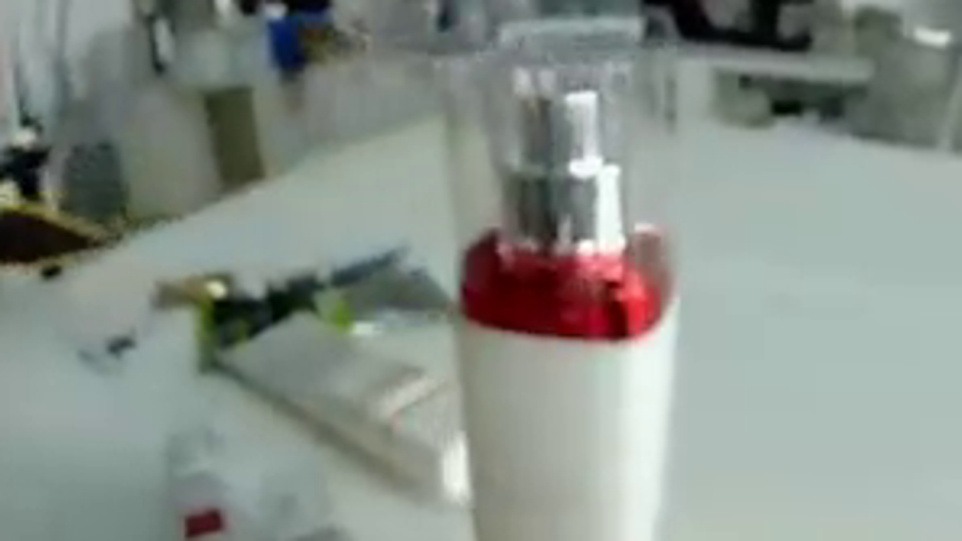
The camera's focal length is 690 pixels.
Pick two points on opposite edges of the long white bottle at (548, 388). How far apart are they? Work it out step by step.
Actual span ≈ 4.0 cm
Edges: (461, 392), (671, 383)
Span in pixels = √((671 - 461)² + (392 - 383)²) = 210 px
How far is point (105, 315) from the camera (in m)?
0.477
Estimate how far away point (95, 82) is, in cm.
358.9
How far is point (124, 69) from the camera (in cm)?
364.0
